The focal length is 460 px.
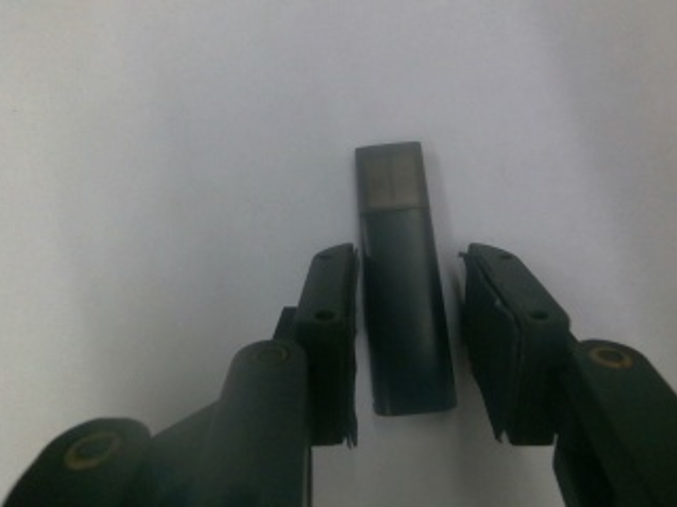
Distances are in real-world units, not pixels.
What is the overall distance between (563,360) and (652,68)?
0.087 metres

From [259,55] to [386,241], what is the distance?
2.56 inches

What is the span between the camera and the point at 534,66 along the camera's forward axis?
11.1 cm

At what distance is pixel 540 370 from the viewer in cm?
6.6

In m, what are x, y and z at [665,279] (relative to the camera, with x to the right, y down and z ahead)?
(0.077, 0.006, 0.103)

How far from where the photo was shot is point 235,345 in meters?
0.115

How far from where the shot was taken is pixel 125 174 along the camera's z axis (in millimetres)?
122

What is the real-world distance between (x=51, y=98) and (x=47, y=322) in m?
0.059

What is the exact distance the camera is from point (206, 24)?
4.84 inches

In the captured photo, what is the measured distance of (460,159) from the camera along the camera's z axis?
11.2 cm

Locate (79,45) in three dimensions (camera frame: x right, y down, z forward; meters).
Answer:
(-0.069, -0.056, 0.127)

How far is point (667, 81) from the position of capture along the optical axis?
0.350 ft

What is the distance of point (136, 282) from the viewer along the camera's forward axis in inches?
4.70

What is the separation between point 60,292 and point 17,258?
15 mm

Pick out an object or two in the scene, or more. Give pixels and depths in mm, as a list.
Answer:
- small dark flat stick [403, 286]: 88 mm
